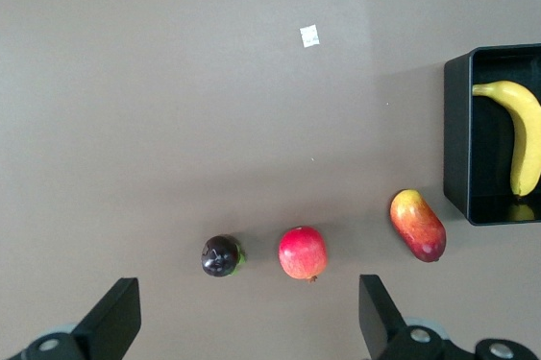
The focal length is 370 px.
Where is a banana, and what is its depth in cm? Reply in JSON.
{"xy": [526, 132], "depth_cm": 55.4}
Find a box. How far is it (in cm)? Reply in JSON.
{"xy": [456, 140], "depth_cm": 53.6}
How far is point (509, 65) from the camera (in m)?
0.573
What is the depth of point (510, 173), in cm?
59.7
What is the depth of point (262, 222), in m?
0.615
